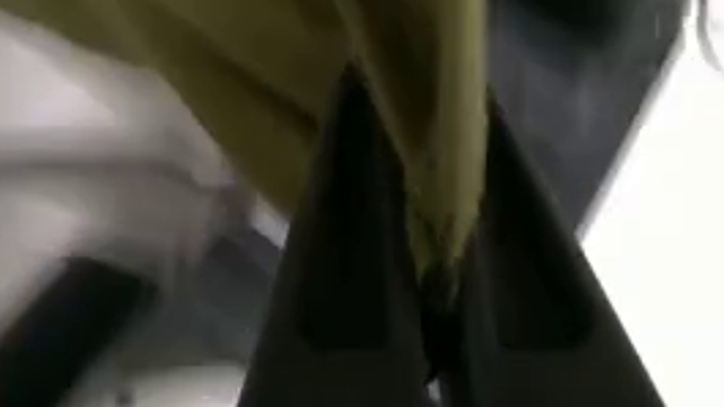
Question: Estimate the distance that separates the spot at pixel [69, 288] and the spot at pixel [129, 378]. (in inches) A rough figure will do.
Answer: 10 inches

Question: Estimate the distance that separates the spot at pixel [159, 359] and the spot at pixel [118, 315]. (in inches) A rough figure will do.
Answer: 10 inches

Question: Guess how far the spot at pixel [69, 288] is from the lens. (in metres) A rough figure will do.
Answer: 0.59 metres

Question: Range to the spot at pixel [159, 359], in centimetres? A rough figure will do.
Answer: 37 centimetres

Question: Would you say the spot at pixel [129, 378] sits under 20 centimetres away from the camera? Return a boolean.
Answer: false

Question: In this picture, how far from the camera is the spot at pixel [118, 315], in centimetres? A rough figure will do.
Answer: 59 centimetres

